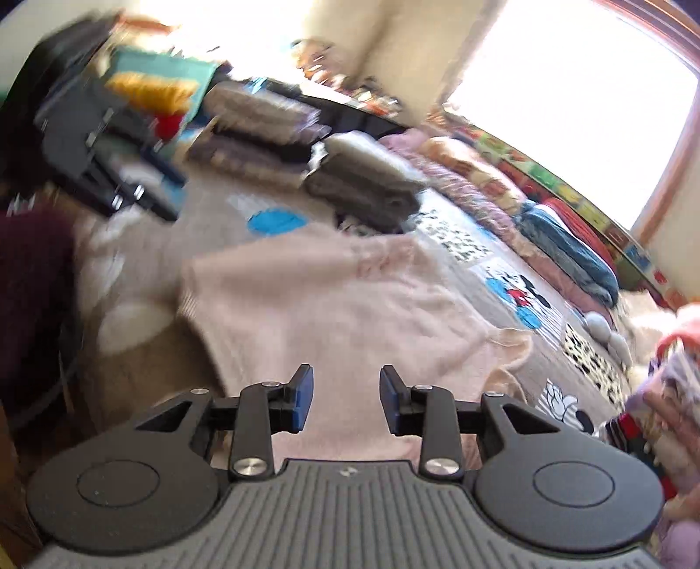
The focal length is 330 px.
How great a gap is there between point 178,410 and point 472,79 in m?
2.06

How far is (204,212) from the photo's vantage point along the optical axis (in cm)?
49.3

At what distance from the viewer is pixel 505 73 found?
1.46 meters

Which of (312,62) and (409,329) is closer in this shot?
(409,329)

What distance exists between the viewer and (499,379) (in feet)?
1.41

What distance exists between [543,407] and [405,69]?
7.402 feet

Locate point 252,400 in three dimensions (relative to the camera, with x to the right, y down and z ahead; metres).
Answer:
(-0.026, 0.029, 0.084)

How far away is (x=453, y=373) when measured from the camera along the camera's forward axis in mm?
417

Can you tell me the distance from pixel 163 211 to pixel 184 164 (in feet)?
1.55

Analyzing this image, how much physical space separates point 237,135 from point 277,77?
112.7 centimetres

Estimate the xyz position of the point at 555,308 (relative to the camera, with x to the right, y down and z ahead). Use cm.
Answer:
(67.7, 4.3, 90.0)

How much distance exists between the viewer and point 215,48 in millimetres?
1220

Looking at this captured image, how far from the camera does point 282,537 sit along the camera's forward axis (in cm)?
4.0

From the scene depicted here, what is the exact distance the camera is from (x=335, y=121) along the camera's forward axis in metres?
2.07

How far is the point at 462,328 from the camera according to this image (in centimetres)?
49.6

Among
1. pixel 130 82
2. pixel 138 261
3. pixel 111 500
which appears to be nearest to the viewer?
pixel 111 500

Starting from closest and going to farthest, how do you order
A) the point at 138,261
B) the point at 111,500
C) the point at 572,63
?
the point at 111,500, the point at 138,261, the point at 572,63

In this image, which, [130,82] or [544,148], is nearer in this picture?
[130,82]

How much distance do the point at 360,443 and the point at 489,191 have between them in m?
1.40

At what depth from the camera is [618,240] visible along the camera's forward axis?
1.25 metres

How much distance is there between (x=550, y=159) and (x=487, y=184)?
1.909ft

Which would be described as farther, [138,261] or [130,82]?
[130,82]

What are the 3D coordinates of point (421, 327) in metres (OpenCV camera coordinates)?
(0.106, 0.045, 0.455)
